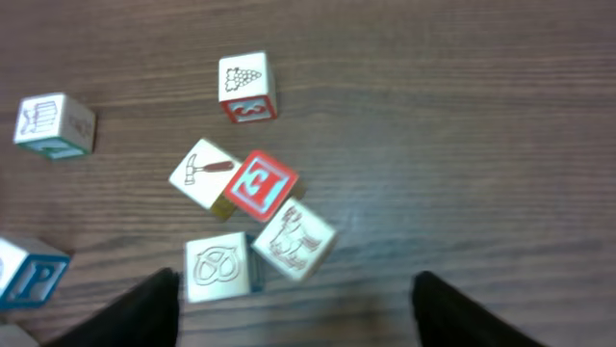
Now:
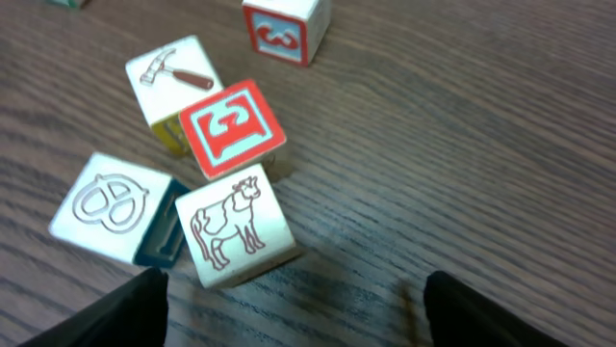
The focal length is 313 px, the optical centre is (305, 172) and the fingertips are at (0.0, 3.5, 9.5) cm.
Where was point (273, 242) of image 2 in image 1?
[324, 237]
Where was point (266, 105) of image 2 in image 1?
[274, 160]
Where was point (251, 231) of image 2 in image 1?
[307, 238]
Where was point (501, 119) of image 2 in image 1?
[415, 92]
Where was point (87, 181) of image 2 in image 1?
[193, 261]
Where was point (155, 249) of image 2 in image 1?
[254, 280]
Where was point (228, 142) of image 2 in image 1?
[264, 194]
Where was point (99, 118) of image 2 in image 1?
[155, 221]
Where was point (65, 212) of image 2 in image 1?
[192, 285]
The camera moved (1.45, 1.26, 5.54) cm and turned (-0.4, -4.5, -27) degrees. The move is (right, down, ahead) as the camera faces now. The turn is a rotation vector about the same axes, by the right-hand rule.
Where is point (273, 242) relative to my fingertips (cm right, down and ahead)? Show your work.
Match in image 1: (324, 237)
Lens distortion: small
Without the rotation = (324, 237) rotated by (0.4, 4.5, 27) degrees = (317, 242)
Disparity in x = 317 - 273 = 44 px
Pixels from centre = 317 - 305 = 12 px
Depth = (focal length * move right - pixels from centre * move ahead) / disparity = (313 * 1.45 - 12 * 5.54) / 44 = (453.85 - 66.48) / 44 = 387.37 / 44 = 8.8 cm
Right of the camera = (x - centre x) * depth / focal length = (273 - 305) * 8.8 / 313 = -0.9 cm
Down from the camera = (y - centre y) * depth / focal length = (242 - 172) * 8.8 / 313 = 2.0 cm
Offset = (right, down, depth) - fingertips = (-0.9, 2.0, 8.8) - (0.0, 3.5, 9.5) = (-0.9, -1.5, -0.7) cm
Would the fingertips close on that exact spot? maybe
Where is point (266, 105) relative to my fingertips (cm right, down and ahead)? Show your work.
Match in image 1: (274, 160)
Lens distortion: small
Without the rotation = (274, 160) rotated by (0.4, 4.5, 27) degrees = (307, 151)
Disparity in y = 151 - 105 = 46 px
Pixels from centre = 151 - 172 = -21 px
Depth = (focal length * move down - pixels from centre * move ahead) / disparity = (313 * 1.26 - (-21) * 5.54) / 46 = (394.38 - (-116.34)) / 46 = 510.72 / 46 = 11.1 cm
Right of the camera = (x - centre x) * depth / focal length = (266 - 305) * 11.1 / 313 = -1.4 cm
Down from the camera = (y - centre y) * depth / focal length = (105 - 172) * 11.1 / 313 = -2.4 cm
Offset = (right, down, depth) - fingertips = (-1.4, -2.4, 11.1) - (0.0, 3.5, 9.5) = (-1.4, -5.9, 1.6) cm
Would the fingertips close on that exact spot? no
